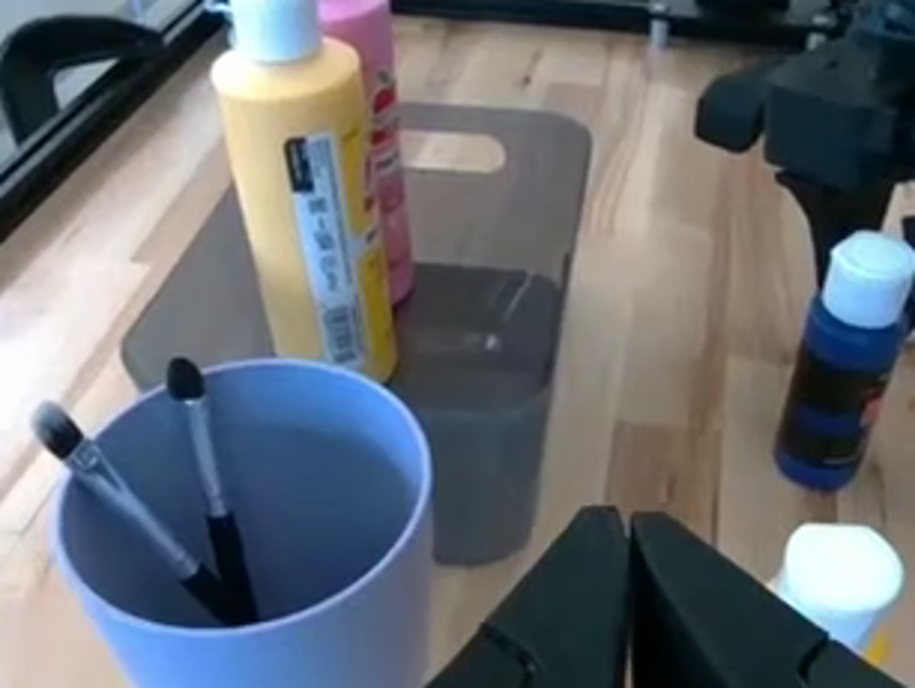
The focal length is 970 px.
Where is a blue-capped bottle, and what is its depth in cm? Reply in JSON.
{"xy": [850, 360], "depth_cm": 33.2}
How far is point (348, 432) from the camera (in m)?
0.23
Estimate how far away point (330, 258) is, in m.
0.35
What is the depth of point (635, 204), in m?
0.53
